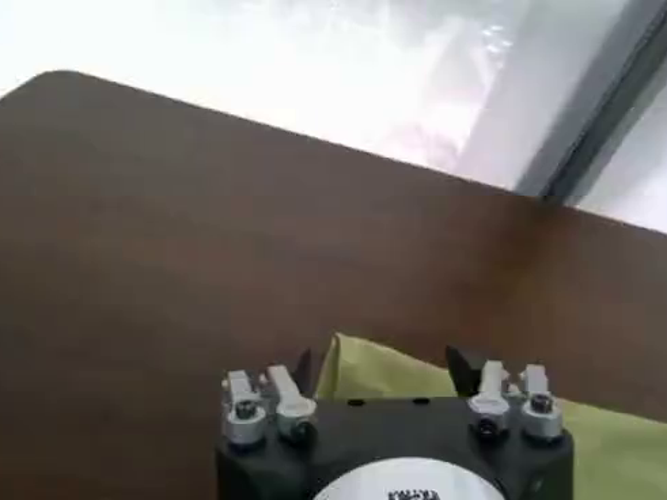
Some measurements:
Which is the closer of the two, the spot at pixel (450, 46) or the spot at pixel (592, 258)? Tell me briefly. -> That would be the spot at pixel (592, 258).
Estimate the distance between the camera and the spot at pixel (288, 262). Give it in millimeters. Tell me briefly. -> I'd say 283 mm.
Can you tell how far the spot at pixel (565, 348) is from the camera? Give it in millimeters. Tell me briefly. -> It's 275 mm away.
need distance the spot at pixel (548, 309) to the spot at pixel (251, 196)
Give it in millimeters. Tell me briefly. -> It's about 220 mm.
